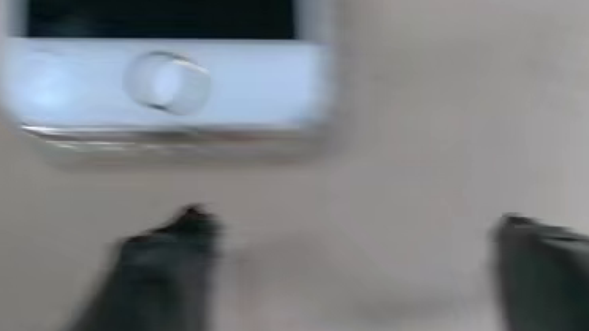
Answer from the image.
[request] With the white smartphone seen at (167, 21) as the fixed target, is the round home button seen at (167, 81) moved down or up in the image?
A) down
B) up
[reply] B) up
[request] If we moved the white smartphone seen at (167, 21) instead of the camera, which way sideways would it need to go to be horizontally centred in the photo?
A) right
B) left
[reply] A) right
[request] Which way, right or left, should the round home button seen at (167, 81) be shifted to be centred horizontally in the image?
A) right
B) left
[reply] A) right
